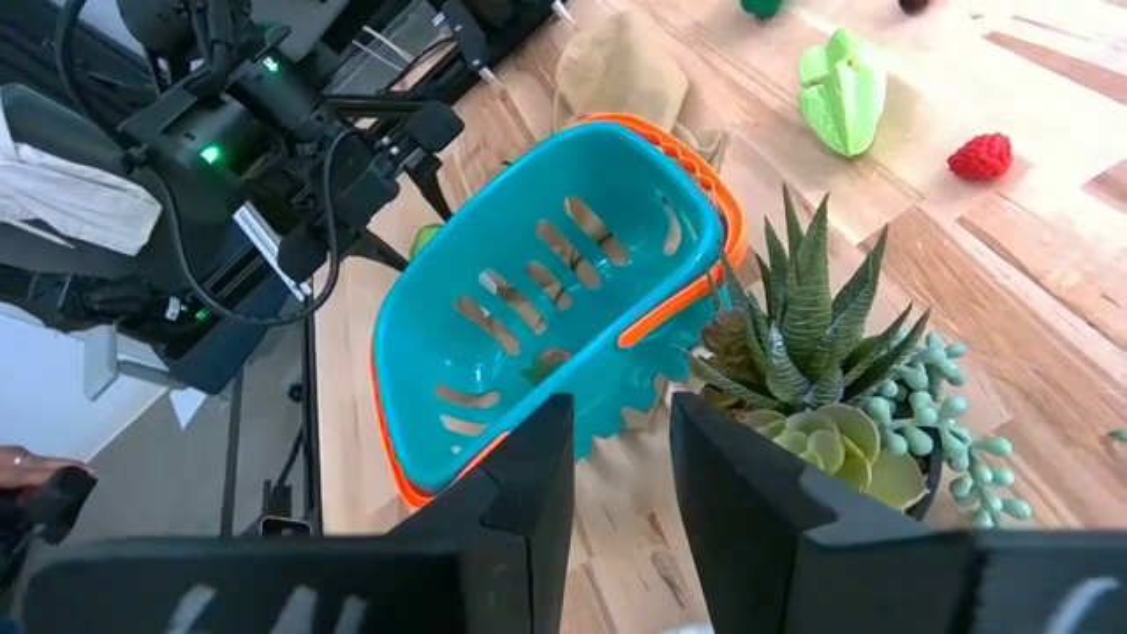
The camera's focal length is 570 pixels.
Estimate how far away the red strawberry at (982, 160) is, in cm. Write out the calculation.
Physical span ≈ 2.3 cm
Endpoints: (972, 139), (991, 178)
Span in the image = √((991 − 972)² + (178 − 139)²) = 43 px
Depth = focal length × physical span / span in the image = 570 × 2.3 / 43 = 30.5 cm
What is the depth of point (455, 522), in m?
0.06
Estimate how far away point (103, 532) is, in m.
2.64
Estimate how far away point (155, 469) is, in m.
2.65
